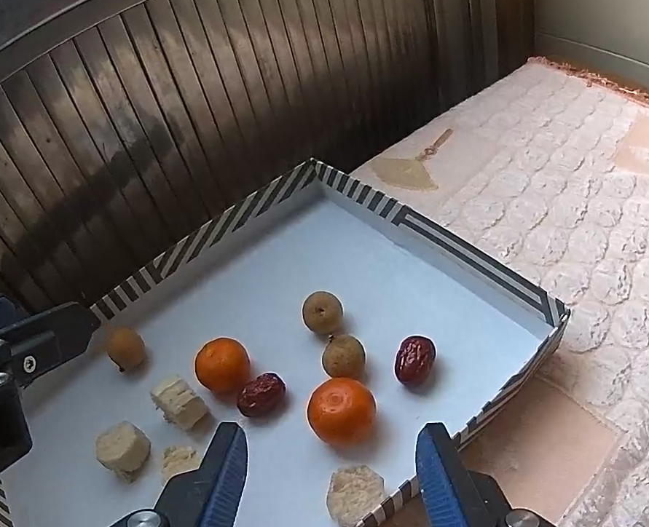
### Say which is nearer to the lens: point (467,393) or point (406,512).
point (406,512)

### Say which is nearer to the lens: point (36,30) or point (34,192).
point (36,30)

### Say which is nearer to the lens: point (111,214) or point (612,36).
point (111,214)

### how far away is point (296,376) from the camera in this shot
Give it in cm.
approx. 25.2 cm

